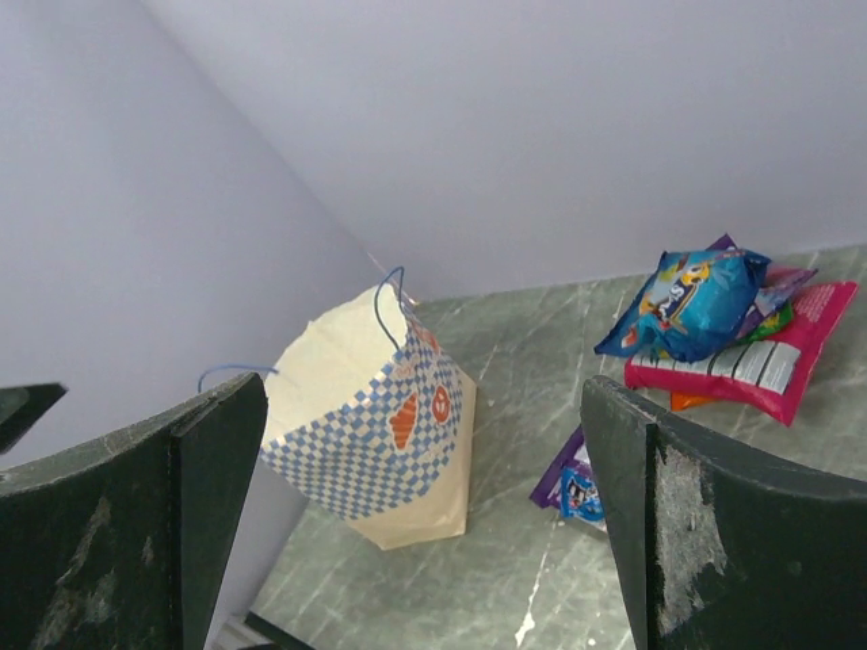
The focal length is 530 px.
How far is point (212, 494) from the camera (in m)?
0.11
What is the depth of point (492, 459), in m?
0.82
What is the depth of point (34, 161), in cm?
75.0
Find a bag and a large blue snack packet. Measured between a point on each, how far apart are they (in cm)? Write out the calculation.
Bag: pixel (371, 406), depth: about 63.9 cm
Large blue snack packet: pixel (687, 312), depth: about 60.6 cm
Gap across the image: about 38.2 cm
Depth gap = 63.9 - 60.6 = 3.3 cm
Distance = sqrt(gap across the image^2 + depth gap^2) = sqrt(38.2^2 + 3.3^2) = 38.3 cm
